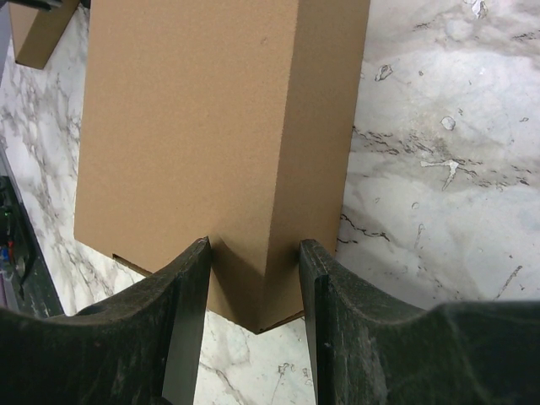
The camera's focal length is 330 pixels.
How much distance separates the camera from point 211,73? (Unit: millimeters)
About 150 mm from the camera.

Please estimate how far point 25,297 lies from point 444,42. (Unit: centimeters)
61.8 cm

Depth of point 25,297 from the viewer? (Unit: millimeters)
Maybe 504 mm.

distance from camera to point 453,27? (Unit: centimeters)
About 14.6 cm.

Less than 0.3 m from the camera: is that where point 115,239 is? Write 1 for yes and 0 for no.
1

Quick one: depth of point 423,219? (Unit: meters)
Looks like 0.153 m.

